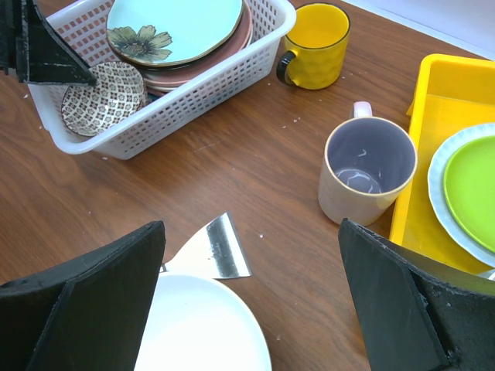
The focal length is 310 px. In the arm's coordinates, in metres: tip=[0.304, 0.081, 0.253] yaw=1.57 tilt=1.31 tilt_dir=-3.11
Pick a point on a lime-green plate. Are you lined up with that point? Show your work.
Lime-green plate: pixel (469, 169)
Going straight down, the gripper lands at: (278, 287)
Gap right in the image ~ 0.233 m
Gap up in the image ~ 0.124 m
Image right, in the arm's axes = (cos(yaw), sin(yaw)) = (cos(1.57), sin(1.57)) = (0.001, 1.000)
Image up, in the arm's axes = (-sin(yaw), cos(yaw)) = (-1.000, 0.001)
Move = gap right * image right + gap up * image up = 0.233 * (0.001, 1.000) + 0.124 * (-1.000, 0.001) = (-0.124, 0.233) m
New position = tip + move = (0.304, 0.081) + (-0.124, 0.233) = (0.180, 0.314) m
Length of the move = sqrt((-0.124)**2 + 0.233**2) = 0.264 m
Lined up (within 0.02 m)? 0.264 >= 0.02, so no
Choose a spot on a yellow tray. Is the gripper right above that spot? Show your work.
Yellow tray: pixel (454, 96)
Going straight down, the gripper lands at: (278, 287)
Gap right in the image ~ 0.255 m
Gap up in the image ~ 0.247 m
Image right, in the arm's axes = (cos(yaw), sin(yaw)) = (cos(1.57), sin(1.57)) = (0.001, 1.000)
Image up, in the arm's axes = (-sin(yaw), cos(yaw)) = (-1.000, 0.001)
Move = gap right * image right + gap up * image up = 0.255 * (0.001, 1.000) + 0.247 * (-1.000, 0.001) = (-0.247, 0.255) m
New position = tip + move = (0.304, 0.081) + (-0.247, 0.255) = (0.057, 0.336) m
Length of the move = sqrt((-0.247)**2 + 0.255**2) = 0.355 m
Lined up (within 0.02 m)? 0.355 >= 0.02, so no
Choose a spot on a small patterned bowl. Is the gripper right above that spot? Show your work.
Small patterned bowl: pixel (91, 108)
Going straight down, the gripper lands at: (278, 287)
Gap right in the image ~ -0.253 m
Gap up in the image ~ 0.240 m
Image right, in the arm's axes = (cos(yaw), sin(yaw)) = (cos(1.57), sin(1.57)) = (0.001, 1.000)
Image up, in the arm's axes = (-sin(yaw), cos(yaw)) = (-1.000, 0.001)
Move = gap right * image right + gap up * image up = -0.253 * (0.001, 1.000) + 0.240 * (-1.000, 0.001) = (-0.240, -0.253) m
New position = tip + move = (0.304, 0.081) + (-0.240, -0.253) = (0.064, -0.172) m
Length of the move = sqrt((-0.240)**2 + (-0.253)**2) = 0.349 m
Lined up (within 0.02 m)? 0.349 >= 0.02, so no
